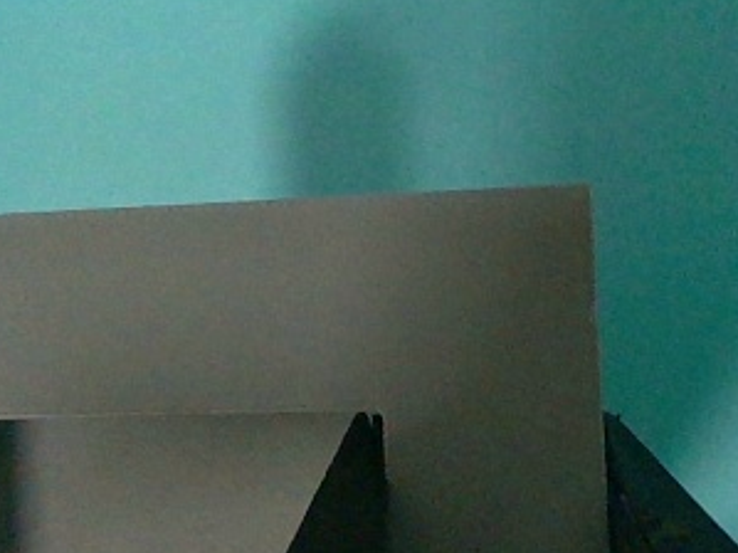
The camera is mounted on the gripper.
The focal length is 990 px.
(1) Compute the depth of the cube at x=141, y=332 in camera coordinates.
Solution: 94 mm
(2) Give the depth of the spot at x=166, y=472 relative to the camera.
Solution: 106 mm
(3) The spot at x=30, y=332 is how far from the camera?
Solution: 95 mm
